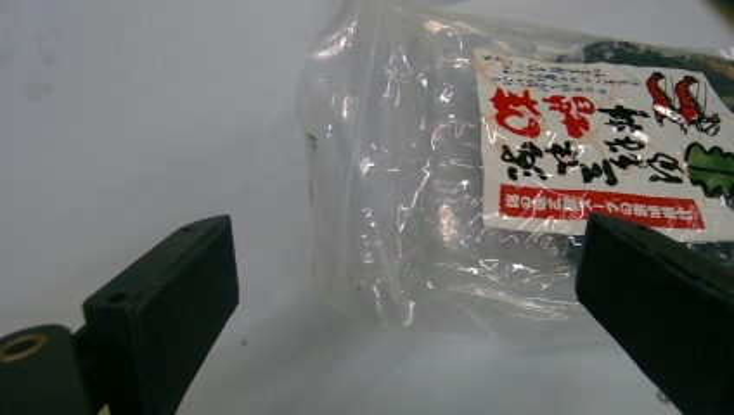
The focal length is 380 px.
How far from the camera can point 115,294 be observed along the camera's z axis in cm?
6.0

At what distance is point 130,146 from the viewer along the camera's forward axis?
16.8 centimetres

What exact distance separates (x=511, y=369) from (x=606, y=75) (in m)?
0.160

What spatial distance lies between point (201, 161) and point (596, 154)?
0.580 feet

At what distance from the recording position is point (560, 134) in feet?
0.570

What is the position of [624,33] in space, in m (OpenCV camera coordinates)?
(0.173, -0.118, 0.252)

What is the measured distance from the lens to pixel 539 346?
0.461ft

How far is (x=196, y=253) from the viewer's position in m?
0.074

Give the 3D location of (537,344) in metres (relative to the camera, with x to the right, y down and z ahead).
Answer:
(0.064, 0.052, 0.141)

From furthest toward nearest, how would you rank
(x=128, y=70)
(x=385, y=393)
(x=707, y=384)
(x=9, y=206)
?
(x=128, y=70) → (x=9, y=206) → (x=385, y=393) → (x=707, y=384)

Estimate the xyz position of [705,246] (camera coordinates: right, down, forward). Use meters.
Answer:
(0.141, 0.016, 0.156)

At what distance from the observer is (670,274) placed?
69 mm

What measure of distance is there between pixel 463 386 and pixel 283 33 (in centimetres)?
20.2

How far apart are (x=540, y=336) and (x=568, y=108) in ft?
0.361

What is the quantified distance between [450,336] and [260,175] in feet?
0.340

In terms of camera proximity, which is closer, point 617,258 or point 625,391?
point 617,258

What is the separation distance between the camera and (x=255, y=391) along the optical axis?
124 millimetres

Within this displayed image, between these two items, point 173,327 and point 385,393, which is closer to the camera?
point 173,327

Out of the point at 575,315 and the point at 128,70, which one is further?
the point at 128,70

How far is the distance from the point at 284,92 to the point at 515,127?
0.379 ft

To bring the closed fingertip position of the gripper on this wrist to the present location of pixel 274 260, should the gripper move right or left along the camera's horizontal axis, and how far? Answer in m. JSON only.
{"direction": "left", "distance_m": 0.046}

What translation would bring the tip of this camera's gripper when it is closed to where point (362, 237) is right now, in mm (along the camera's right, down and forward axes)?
(-12, 5, 43)

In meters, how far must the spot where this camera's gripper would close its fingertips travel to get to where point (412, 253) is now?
0.044

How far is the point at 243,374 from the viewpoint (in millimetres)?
126

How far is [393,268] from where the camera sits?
15.1cm

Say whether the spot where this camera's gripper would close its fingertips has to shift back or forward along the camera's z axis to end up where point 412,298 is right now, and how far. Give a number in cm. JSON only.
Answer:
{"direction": "forward", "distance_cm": 3.2}

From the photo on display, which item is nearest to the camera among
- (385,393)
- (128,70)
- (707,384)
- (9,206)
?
(707,384)
